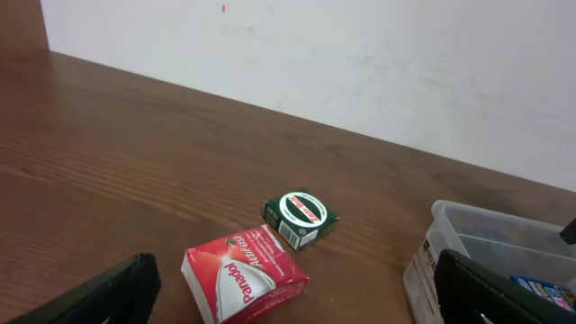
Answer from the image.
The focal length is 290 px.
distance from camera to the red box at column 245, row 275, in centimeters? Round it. 23 cm
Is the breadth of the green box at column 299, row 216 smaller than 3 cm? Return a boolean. false
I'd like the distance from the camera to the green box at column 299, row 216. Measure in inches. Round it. 13 in
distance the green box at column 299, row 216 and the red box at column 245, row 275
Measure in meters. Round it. 0.11 m
